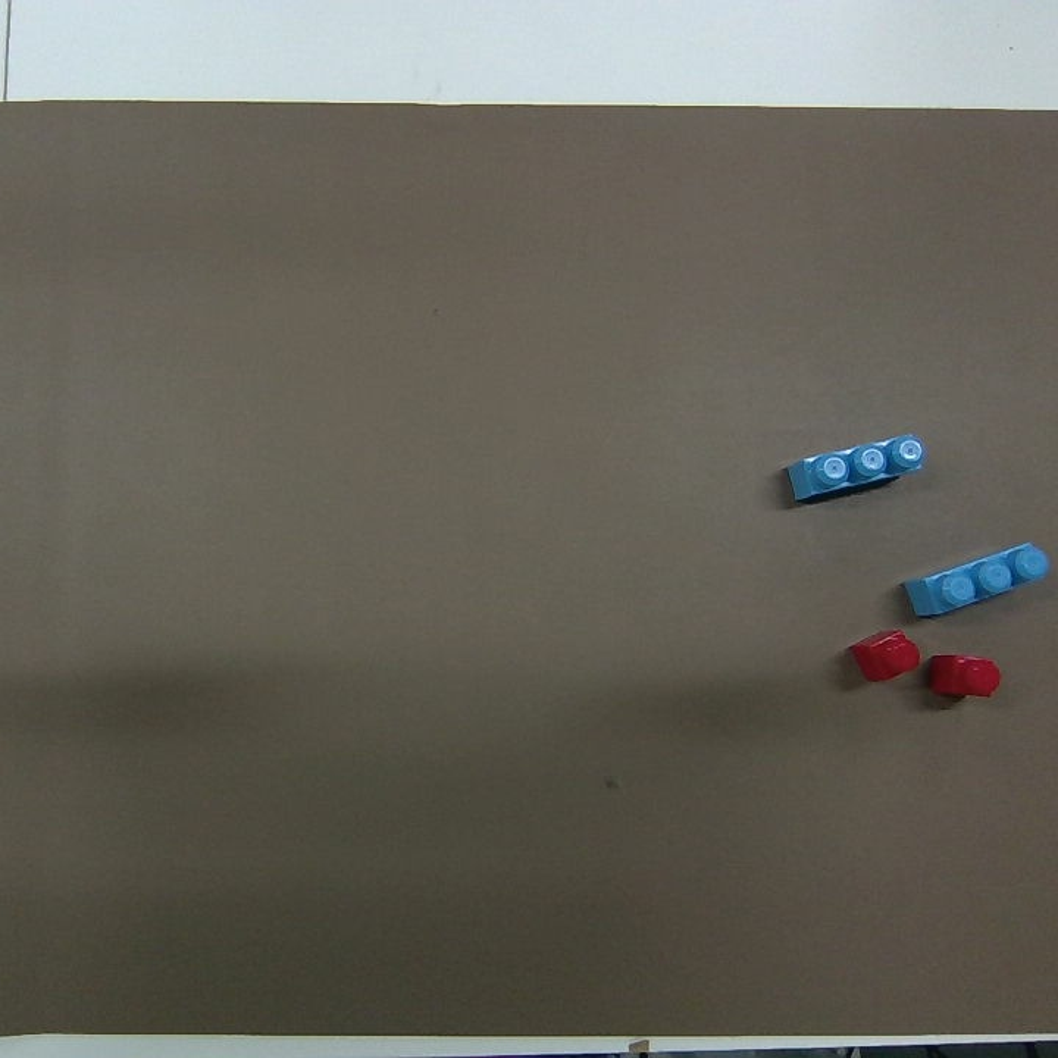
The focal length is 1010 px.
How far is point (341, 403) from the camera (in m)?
0.875
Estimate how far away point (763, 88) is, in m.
0.905
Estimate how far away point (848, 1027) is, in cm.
81.2
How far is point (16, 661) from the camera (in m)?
0.844
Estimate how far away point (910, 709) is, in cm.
84.2
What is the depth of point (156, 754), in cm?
83.8
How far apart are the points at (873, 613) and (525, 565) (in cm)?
29.5
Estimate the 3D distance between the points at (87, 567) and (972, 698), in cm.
74.9
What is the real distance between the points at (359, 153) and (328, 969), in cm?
69.6
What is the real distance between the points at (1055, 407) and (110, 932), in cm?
91.4
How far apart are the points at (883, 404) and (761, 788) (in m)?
0.346
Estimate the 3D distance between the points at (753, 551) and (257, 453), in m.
0.430
